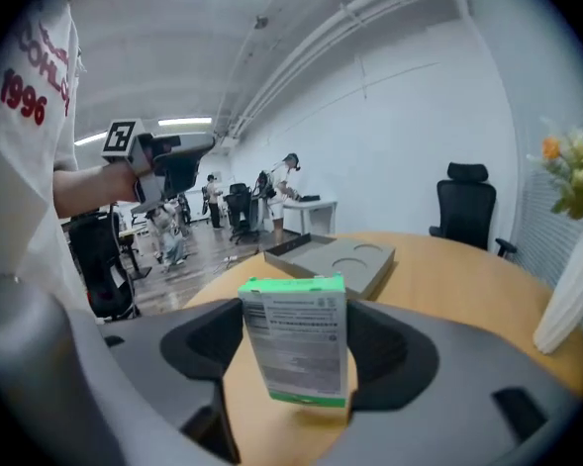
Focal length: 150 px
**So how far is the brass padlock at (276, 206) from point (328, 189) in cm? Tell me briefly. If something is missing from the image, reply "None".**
None

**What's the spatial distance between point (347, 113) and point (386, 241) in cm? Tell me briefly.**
Around 175.1 centimetres, point to point.

